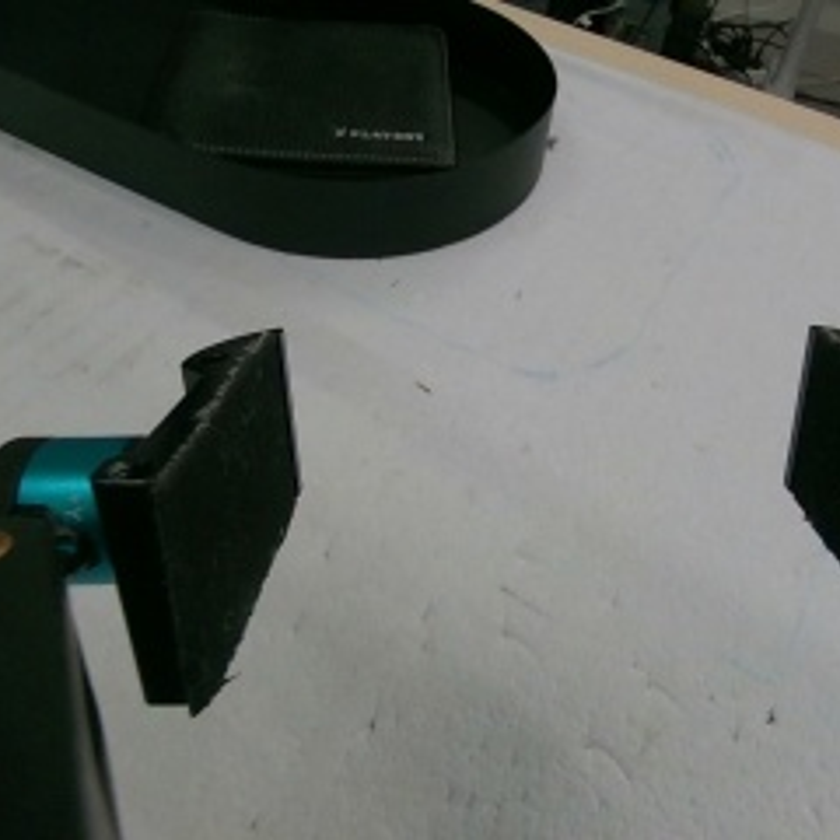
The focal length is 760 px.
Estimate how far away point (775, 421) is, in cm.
22.2
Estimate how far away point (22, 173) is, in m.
0.265
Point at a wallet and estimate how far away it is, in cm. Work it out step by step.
Position in the image: (313, 89)
Edge pixels: (171, 81), (450, 101)
Apparent size = √((450 − 171)² + (101 − 81)²) = 280 px
Physical size ≈ 10.4 cm
Distance = focal length × physical size / apparent size = 760 × 10.4 / 280 = 28.2 cm
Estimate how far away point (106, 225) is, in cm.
25.0
